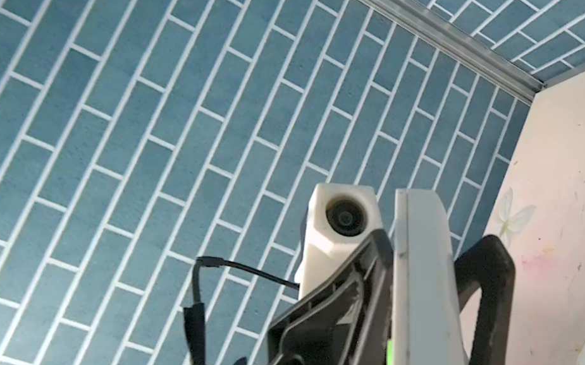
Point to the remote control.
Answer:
(423,307)

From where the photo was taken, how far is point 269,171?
68.4 cm

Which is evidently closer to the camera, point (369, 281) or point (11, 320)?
point (369, 281)

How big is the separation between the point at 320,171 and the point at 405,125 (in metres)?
0.155

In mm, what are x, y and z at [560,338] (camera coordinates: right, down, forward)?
(263, 147, 364)

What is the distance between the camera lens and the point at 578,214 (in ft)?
1.346

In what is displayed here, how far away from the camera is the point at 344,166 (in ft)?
2.256

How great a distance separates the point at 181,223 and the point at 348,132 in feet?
0.891

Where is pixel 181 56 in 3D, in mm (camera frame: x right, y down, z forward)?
(-140, -163, 690)

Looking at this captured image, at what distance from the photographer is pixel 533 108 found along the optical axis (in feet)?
2.052

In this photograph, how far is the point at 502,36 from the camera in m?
0.623

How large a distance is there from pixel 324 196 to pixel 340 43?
520mm

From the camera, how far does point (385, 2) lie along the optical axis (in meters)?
0.681

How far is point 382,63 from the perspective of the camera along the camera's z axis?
0.696 metres

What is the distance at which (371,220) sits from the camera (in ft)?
0.724

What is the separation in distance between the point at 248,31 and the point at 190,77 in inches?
4.10

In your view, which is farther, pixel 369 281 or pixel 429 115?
pixel 429 115
